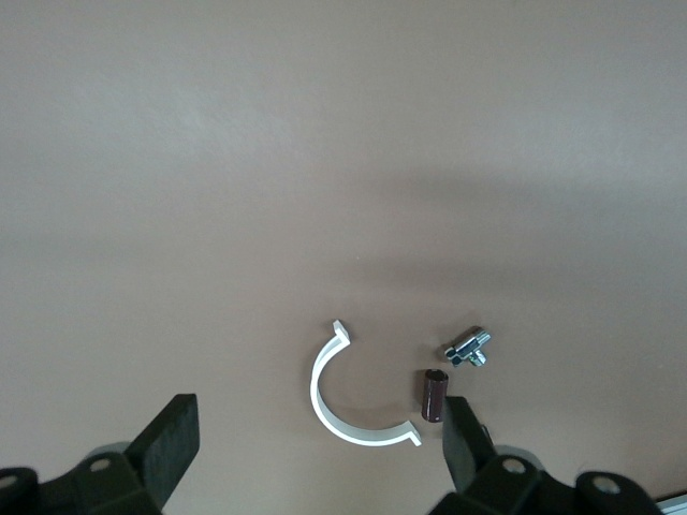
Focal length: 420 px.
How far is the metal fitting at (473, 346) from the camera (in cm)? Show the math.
Physical size ≈ 5.9 cm
Edge pixels: (454, 366), (488, 333)
Apparent size = √((488 − 454)² + (366 − 333)²) = 47 px
Distance from the camera = focal length × physical size ÷ apparent size = 420 × 5.9 ÷ 47 = 52.7 cm
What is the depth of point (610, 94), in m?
0.459
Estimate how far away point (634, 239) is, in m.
0.502
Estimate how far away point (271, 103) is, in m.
0.453
